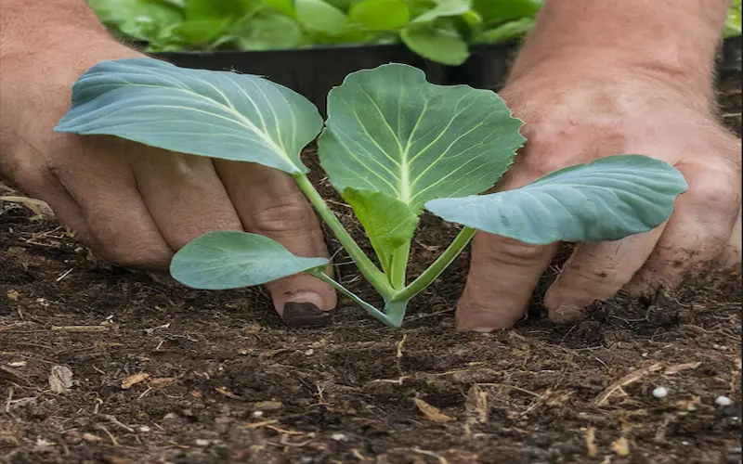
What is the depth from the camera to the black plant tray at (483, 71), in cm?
94.7
